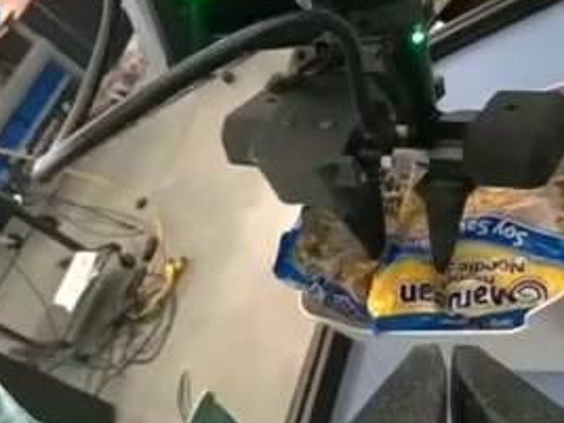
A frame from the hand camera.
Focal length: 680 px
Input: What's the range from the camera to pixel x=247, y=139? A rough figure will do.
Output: I'd estimate 0.4 m.
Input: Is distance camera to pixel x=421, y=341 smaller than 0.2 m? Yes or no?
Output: No.
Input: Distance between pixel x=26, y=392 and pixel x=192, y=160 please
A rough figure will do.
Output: I get 1.5 m.
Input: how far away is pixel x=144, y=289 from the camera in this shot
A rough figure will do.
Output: 3.1 m.
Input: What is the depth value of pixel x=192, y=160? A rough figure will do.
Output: Around 3.7 m.
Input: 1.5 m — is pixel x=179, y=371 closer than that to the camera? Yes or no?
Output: No.
